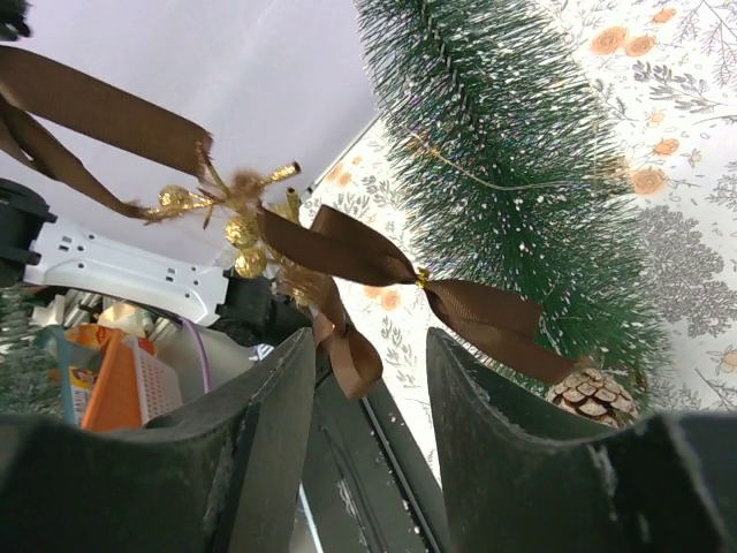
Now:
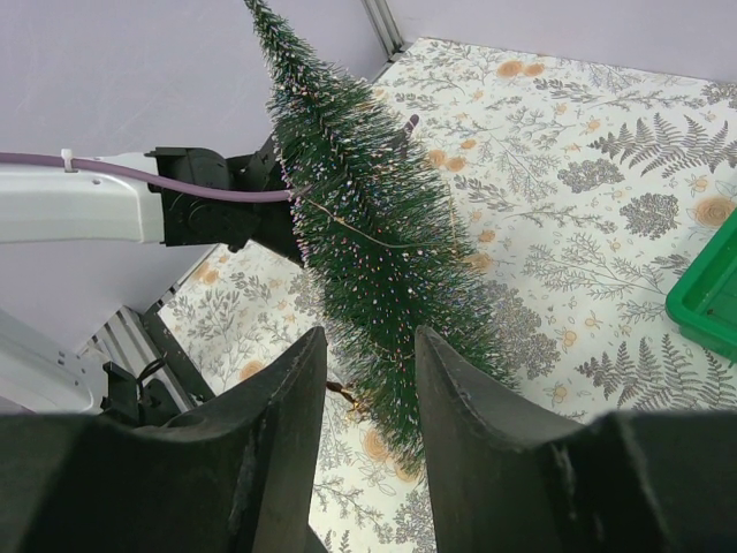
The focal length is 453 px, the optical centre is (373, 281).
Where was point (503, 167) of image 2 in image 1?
[711, 48]
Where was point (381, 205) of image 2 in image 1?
[497, 127]
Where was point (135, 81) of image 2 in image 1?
out of view
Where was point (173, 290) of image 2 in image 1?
[310, 190]
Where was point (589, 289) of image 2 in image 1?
out of view
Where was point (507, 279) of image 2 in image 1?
[684, 206]
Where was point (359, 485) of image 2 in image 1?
hidden
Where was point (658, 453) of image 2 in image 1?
on the gripper
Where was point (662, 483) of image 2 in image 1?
on the gripper
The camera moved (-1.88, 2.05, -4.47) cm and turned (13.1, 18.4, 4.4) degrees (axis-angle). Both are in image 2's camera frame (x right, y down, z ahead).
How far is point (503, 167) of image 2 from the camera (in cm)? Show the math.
In image 1: (711, 48)
Lens distortion: small
Without the rotation = (711, 48) rotated by (-13.1, -18.4, -4.4) degrees = (496, 176)
Shift in y = 176 - 167 = 9 px, too small to triangulate
Depth ≈ 61.3 cm
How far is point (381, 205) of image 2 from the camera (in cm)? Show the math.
In image 1: (497, 127)
Lens distortion: small
Without the rotation = (497, 127) rotated by (-13.1, -18.4, -4.4) degrees = (338, 237)
Shift in x = 338 - 381 = -43 px
Pixels from centre = 338 - 373 = -35 px
Depth = (focal length * move right - pixels from centre * move ahead) / shift = (453 * (-1.88) - (-35) * (-4.47)) / (-43) = (-851.64 - 156.45) / (-43) = -1008.09 / (-43) = 23.4 cm
